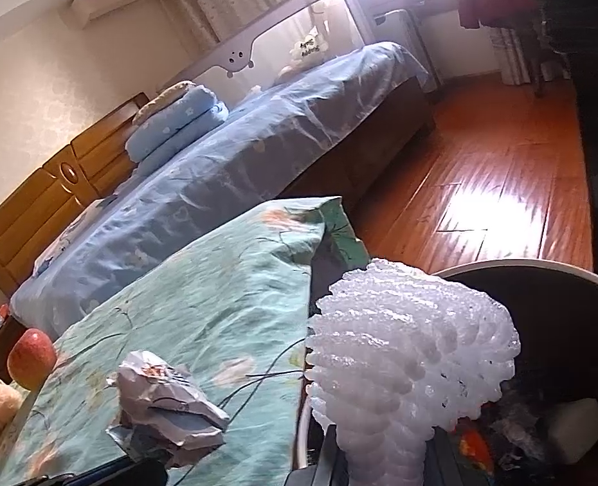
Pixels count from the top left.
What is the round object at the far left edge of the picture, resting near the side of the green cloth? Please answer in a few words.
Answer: A red apple
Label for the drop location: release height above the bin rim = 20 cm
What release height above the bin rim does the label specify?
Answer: The label specifies a release height of 20 cm above the bin rim.
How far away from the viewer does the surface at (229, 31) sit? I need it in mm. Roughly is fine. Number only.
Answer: 2981
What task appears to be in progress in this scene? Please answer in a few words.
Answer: Discarding rubbish into a bin
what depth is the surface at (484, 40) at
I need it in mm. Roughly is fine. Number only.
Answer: 2071
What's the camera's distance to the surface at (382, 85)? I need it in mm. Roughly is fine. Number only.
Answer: 1511
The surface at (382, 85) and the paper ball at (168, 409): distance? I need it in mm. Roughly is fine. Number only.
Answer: 1582
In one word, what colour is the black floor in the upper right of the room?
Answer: Reddish-brown
